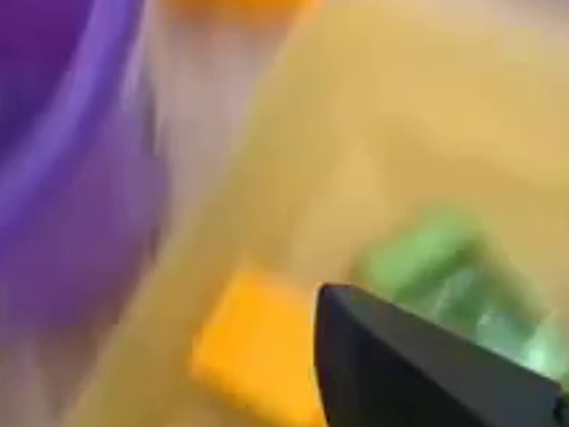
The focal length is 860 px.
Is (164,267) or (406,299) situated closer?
(164,267)

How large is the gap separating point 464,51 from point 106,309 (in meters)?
0.146

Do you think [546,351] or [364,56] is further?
[364,56]

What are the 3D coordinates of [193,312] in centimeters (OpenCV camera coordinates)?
(-2.7, 2.9, 25.7)

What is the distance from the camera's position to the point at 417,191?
0.941 feet

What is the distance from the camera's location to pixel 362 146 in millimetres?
292

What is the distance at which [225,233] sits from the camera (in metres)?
0.252

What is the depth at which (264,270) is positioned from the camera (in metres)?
0.283

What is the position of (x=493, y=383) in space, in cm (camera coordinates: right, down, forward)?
(1.8, 1.5, 8.4)

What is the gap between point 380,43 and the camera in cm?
28.1

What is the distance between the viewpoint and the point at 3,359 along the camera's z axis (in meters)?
0.289

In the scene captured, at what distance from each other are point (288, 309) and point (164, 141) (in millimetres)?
90

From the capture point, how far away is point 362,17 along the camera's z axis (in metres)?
0.263

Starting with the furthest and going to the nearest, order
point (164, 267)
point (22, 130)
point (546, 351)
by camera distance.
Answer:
point (22, 130) > point (546, 351) > point (164, 267)

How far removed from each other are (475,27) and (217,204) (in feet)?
0.386

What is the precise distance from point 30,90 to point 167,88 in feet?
0.167

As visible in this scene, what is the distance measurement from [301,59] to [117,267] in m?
0.087

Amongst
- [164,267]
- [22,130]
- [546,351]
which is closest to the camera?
[164,267]

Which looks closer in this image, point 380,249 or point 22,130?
point 380,249

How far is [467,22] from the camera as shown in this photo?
0.992 feet

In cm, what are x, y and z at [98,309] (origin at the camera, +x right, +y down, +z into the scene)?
(-6.3, 3.3, 28.8)

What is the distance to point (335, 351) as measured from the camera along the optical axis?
0.103 metres
